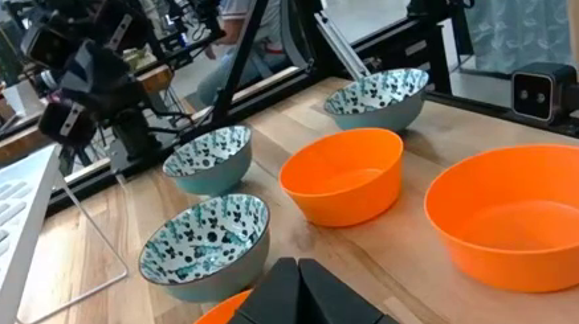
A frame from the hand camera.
in the photo, which way should the gripper shift sideways to get out of the way of the near-edge bowl @ (x=203, y=255)? Answer in JSON.
Answer:
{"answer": "right"}
From the camera's view, compared with the orange mini bowl @ (x=533, y=204), is the near-edge bowl @ (x=203, y=255) right or left? Answer in JSON.
Answer:
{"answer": "left"}
Would a 3.9 inches advance of the gripper push its fingertips past the spot where they're even with the orange mini bowl @ (x=533, y=204)? Answer in JSON.
Answer:
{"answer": false}
For reaching the near-edge bowl @ (x=203, y=255), does the orange mini bowl @ (x=533, y=204) go up or down in the picture? Answer in JSON.
Answer:
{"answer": "down"}
